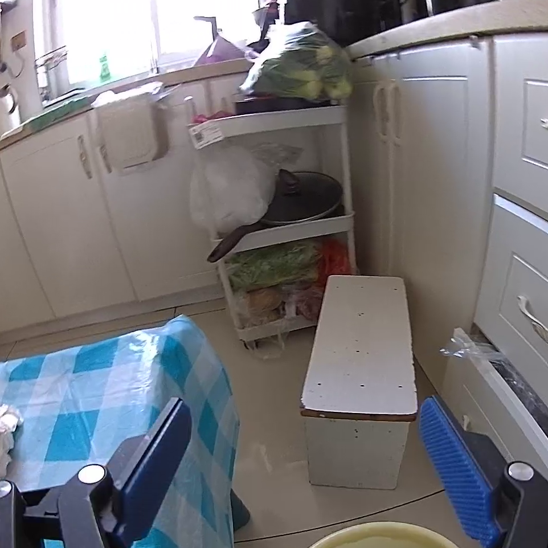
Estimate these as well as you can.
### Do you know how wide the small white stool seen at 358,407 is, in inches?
6.5 in

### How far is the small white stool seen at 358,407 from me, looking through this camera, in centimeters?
47.8 cm

